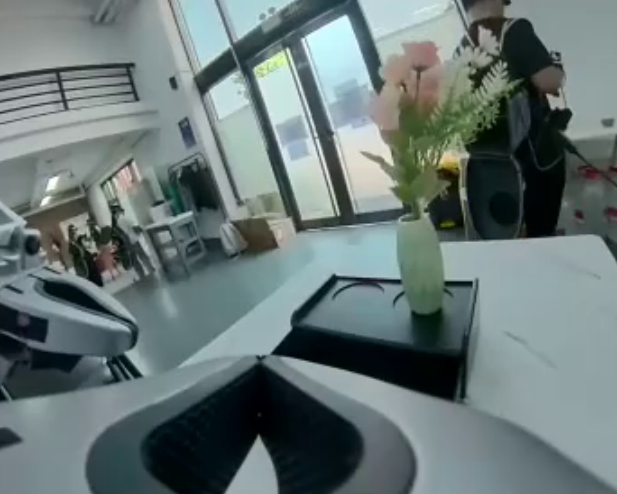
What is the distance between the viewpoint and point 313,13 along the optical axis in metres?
2.418

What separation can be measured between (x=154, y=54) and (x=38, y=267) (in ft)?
15.758

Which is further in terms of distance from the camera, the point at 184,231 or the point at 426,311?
the point at 184,231

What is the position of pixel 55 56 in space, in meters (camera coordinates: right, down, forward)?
(-3.703, -2.838, 2.431)

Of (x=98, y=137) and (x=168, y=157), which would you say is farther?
(x=168, y=157)

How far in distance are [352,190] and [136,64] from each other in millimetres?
4198

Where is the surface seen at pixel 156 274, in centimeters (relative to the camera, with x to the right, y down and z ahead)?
(-228.7, 45.7, 372.4)

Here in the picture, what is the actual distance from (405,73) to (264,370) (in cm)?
30.2

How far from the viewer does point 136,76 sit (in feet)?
11.756

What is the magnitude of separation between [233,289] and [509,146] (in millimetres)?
2411

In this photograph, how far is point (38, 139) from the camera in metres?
2.375

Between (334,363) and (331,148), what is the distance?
3096 millimetres

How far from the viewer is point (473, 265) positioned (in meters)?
0.534

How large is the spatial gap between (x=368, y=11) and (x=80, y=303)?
3382mm

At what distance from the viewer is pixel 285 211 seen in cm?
378.3

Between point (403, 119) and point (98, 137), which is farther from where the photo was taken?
point (98, 137)

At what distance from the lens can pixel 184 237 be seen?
3556 mm

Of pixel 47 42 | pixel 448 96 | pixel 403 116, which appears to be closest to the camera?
pixel 448 96

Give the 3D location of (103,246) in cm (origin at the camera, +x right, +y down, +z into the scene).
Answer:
(-344.7, 3.6, 384.7)

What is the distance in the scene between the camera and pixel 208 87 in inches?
134.73

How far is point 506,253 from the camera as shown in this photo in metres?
0.536

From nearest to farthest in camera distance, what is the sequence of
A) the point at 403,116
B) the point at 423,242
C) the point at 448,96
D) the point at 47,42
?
the point at 448,96 → the point at 403,116 → the point at 423,242 → the point at 47,42

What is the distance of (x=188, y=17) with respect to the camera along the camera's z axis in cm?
305.4
